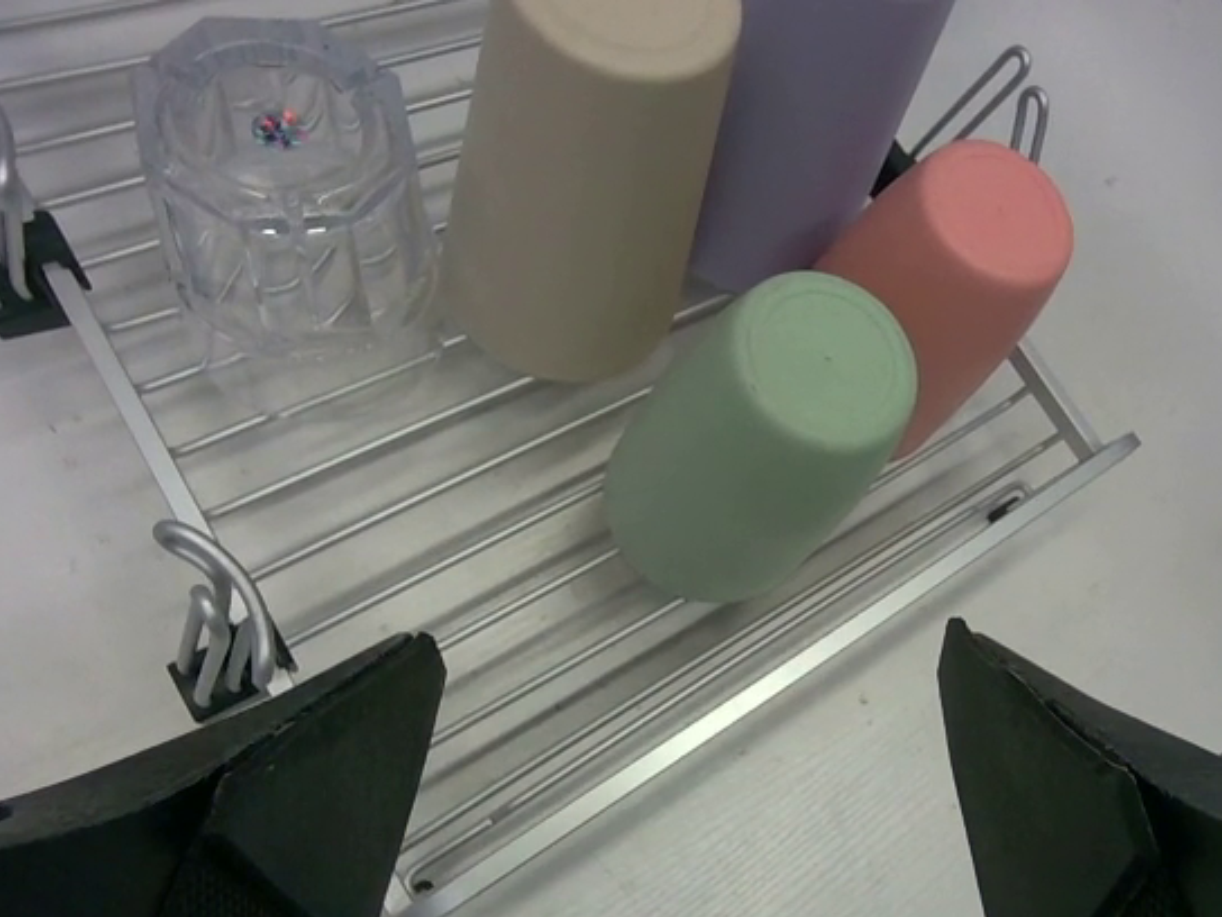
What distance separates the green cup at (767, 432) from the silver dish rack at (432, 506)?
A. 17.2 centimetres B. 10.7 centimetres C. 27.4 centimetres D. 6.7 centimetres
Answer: A. 17.2 centimetres
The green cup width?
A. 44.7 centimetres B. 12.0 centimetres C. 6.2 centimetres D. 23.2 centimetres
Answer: C. 6.2 centimetres
